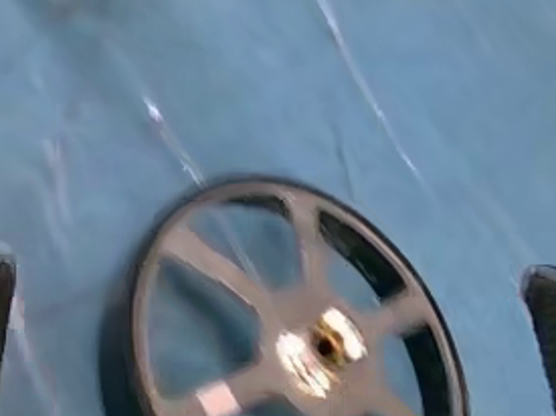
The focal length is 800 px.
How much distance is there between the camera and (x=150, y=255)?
167 millimetres

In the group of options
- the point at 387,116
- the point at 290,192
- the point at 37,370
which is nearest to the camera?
the point at 37,370

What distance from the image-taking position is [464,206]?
0.725 ft

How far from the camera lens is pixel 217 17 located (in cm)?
21.5

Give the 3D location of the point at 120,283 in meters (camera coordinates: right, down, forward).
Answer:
(-0.036, 0.017, 0.177)

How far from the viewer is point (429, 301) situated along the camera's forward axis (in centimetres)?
19.5

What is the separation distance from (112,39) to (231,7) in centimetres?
3.6

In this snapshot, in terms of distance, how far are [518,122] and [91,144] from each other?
12.5 cm

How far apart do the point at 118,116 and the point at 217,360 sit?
2.52 inches

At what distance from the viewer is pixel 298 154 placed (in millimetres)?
208

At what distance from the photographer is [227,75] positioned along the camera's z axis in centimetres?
20.9

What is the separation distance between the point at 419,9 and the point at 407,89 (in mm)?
30

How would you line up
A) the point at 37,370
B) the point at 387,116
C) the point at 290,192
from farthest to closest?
the point at 387,116 > the point at 290,192 > the point at 37,370

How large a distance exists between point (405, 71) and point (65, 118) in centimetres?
9.9

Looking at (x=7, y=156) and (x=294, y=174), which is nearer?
(x=7, y=156)

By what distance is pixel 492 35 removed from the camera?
0.818 ft

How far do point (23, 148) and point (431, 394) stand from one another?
0.366ft

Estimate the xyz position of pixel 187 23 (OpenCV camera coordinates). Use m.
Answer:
(-0.024, -0.049, 0.210)

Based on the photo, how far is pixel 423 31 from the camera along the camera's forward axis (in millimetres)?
240

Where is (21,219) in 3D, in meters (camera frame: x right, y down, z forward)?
(-0.058, 0.003, 0.175)

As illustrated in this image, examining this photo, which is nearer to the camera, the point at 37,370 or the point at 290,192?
the point at 37,370

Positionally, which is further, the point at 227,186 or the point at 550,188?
the point at 550,188

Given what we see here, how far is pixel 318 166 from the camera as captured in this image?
209 millimetres
